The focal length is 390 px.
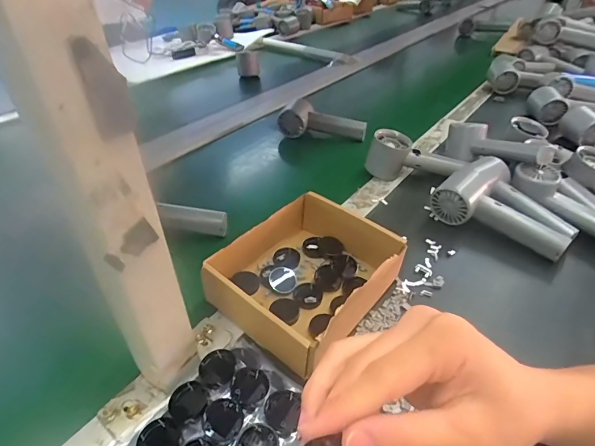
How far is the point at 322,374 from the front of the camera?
22.3 centimetres

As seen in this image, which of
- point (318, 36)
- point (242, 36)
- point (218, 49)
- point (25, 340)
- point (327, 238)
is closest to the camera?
point (327, 238)

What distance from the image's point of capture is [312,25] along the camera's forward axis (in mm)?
1419

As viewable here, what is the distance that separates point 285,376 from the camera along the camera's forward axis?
328 millimetres

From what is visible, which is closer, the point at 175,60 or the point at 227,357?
the point at 227,357

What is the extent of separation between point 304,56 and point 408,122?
0.425 metres

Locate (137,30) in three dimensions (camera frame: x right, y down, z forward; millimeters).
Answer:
(-455, -547, 1106)

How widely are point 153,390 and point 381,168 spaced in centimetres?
41.5

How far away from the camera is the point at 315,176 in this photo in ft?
2.325

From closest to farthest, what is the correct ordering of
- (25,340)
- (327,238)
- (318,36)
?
1. (327,238)
2. (25,340)
3. (318,36)

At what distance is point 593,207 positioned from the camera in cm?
49.9

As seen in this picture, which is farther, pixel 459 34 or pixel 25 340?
pixel 459 34

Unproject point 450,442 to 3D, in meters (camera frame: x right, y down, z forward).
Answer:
(0.072, 0.103, 0.182)

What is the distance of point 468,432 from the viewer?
0.185 m

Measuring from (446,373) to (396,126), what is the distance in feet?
2.725

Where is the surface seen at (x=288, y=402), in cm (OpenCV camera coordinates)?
(-0.7, 13.8, 29.8)

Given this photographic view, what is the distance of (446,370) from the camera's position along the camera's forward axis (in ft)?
0.638

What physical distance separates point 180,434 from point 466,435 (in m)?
0.198

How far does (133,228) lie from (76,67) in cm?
9.3

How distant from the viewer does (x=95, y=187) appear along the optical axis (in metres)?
0.207

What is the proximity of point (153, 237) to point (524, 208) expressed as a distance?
0.447 metres

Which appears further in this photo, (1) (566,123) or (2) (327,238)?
(1) (566,123)

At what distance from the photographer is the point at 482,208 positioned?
0.489 meters
